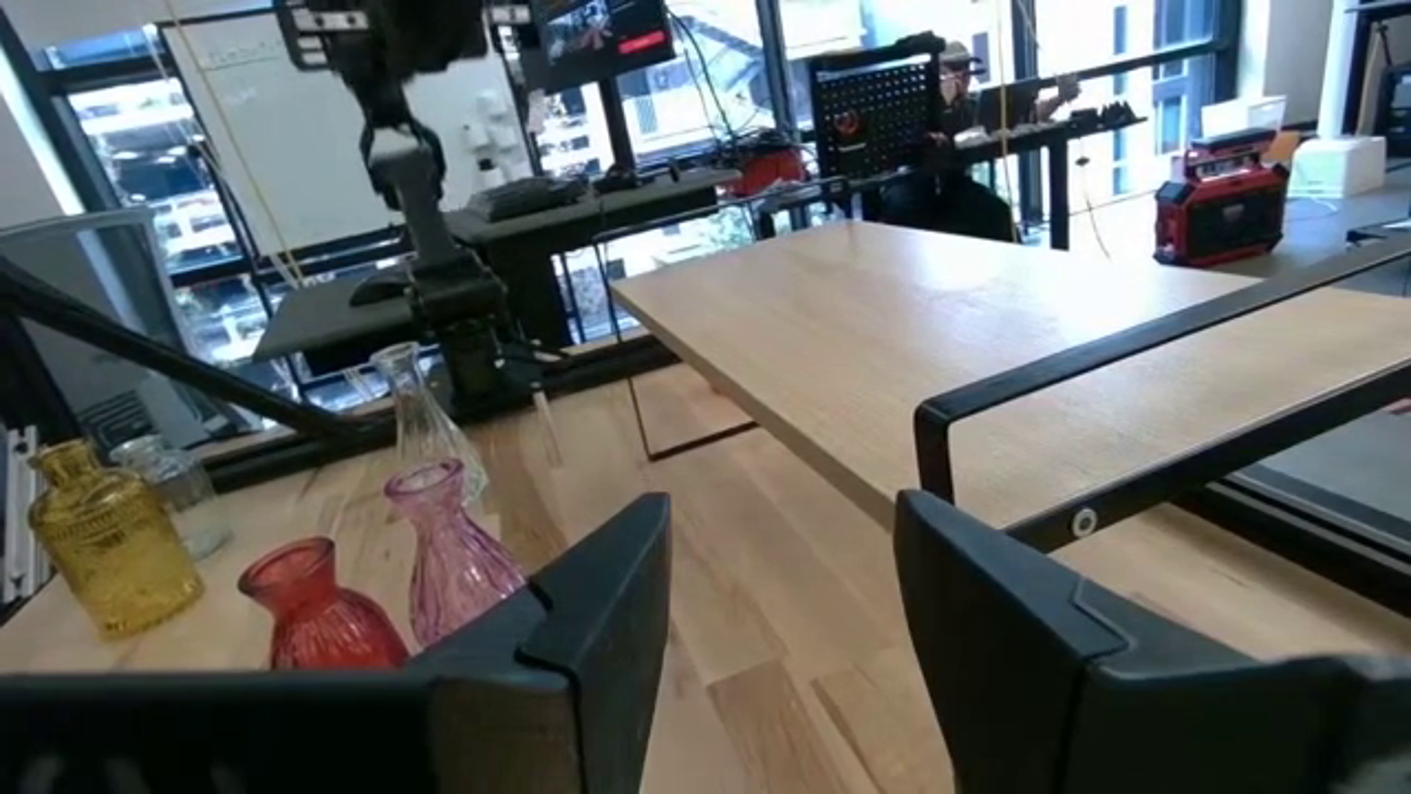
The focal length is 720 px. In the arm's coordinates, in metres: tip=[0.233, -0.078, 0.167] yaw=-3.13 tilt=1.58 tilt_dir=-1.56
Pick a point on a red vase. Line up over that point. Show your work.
Red vase: at (336, 636)
Spot straight below the gripper: (819, 708)
Error right in the image: about -0.192 m
Error up in the image: about 0.146 m
Image right, in the arm's axes = (cos(yaw), sin(yaw)) = (cos(-3.13), sin(-3.13)) = (-1.000, -0.012)
Image up, in the arm's axes = (-sin(yaw), cos(yaw)) = (0.012, -1.000)
Move = error right * image right + error up * image up = -0.192 * (-1.000, -0.012) + 0.146 * (0.012, -1.000) = (0.194, -0.144) m
Target = tip + move = (0.233, -0.078) + (0.194, -0.144) = (0.427, -0.222) m
Distance to move = sqrt(0.194^2 + (-0.144)^2) = 0.242 m
Lined up before moving (within 0.02 m)? 0.242 >= 0.02, so no
